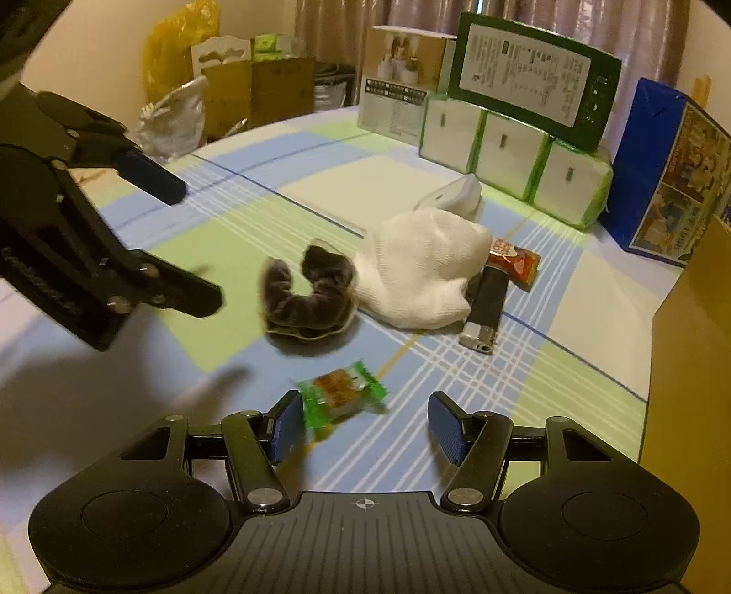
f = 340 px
closer: pixel (197, 182) or pixel (118, 317) ... pixel (118, 317)
closer: pixel (128, 464) or pixel (213, 294) ... pixel (128, 464)
closer: pixel (142, 184) or pixel (292, 110) ... pixel (142, 184)
pixel (407, 273) depth value ... 216 mm
direct distance pixel (197, 182)–pixel (128, 464) ... 372 mm
